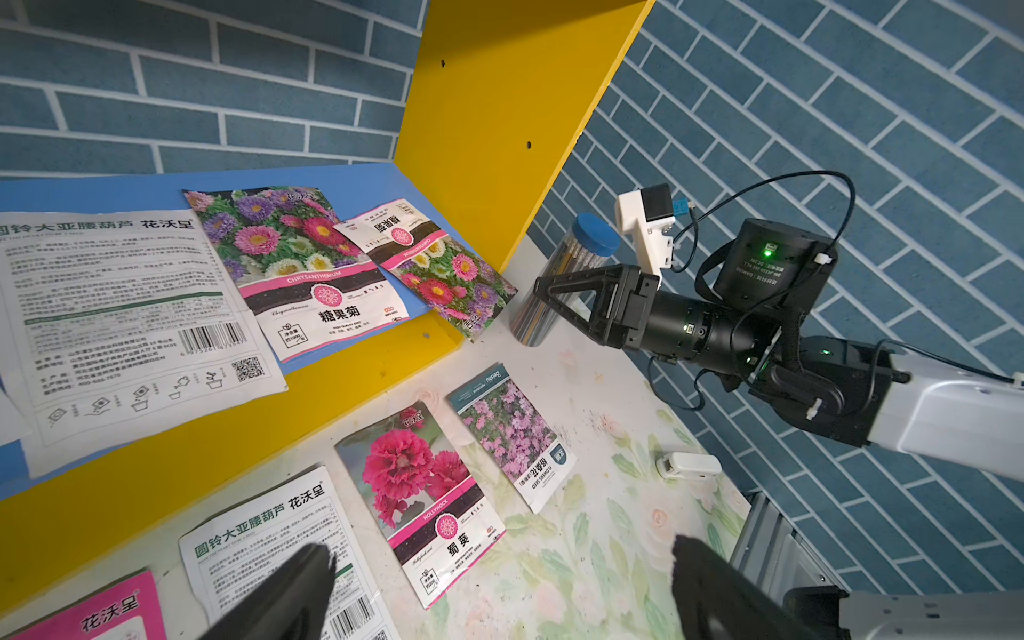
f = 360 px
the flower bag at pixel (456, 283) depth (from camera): 36 centimeters
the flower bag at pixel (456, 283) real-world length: 17 centimeters
